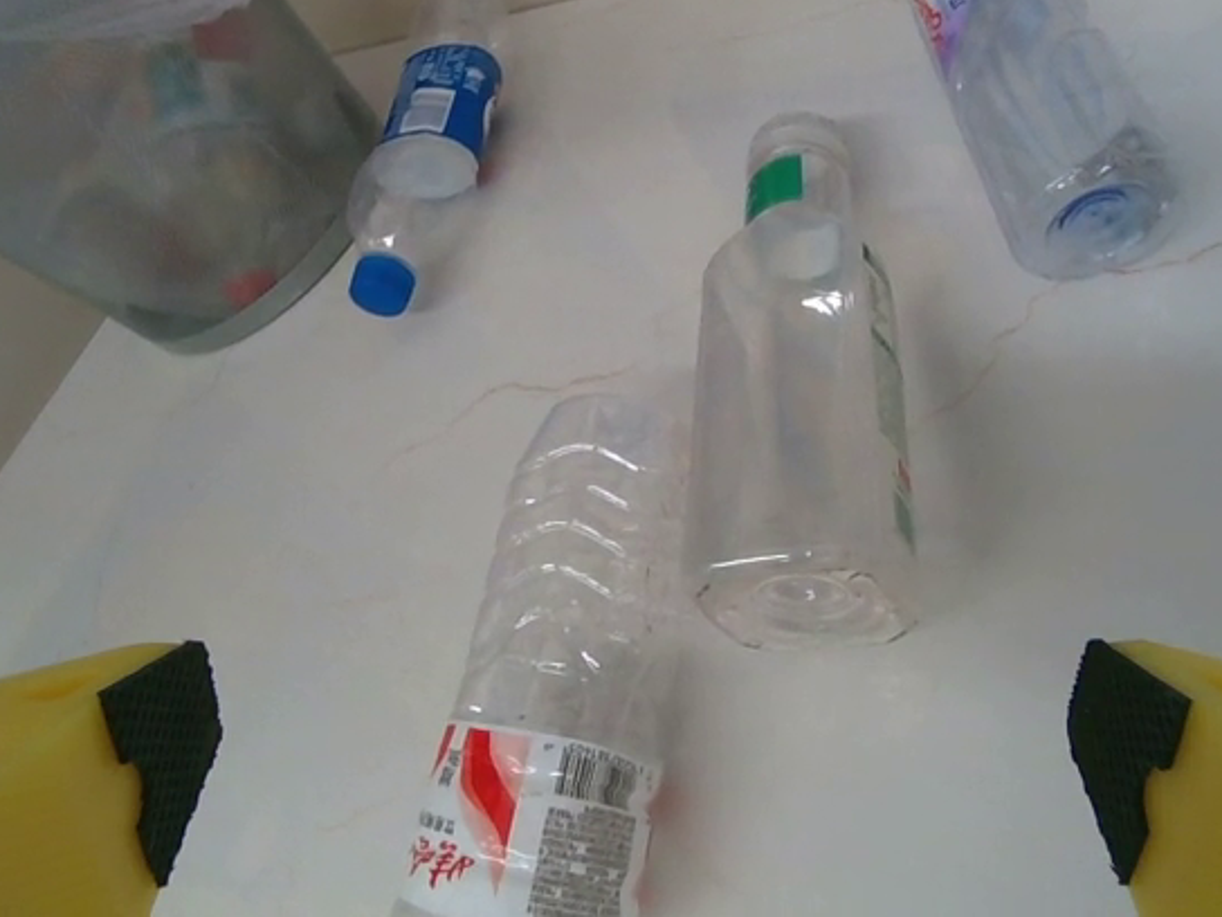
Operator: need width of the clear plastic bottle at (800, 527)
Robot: Roughly 0.063 m.
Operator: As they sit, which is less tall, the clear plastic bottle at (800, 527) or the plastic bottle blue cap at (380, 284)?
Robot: It's the plastic bottle blue cap.
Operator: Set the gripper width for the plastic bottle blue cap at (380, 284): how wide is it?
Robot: 0.030 m
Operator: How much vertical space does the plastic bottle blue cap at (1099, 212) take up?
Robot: Its top is 0.036 m up.
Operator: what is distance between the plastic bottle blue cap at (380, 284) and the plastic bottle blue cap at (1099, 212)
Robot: Estimated: 0.314 m.
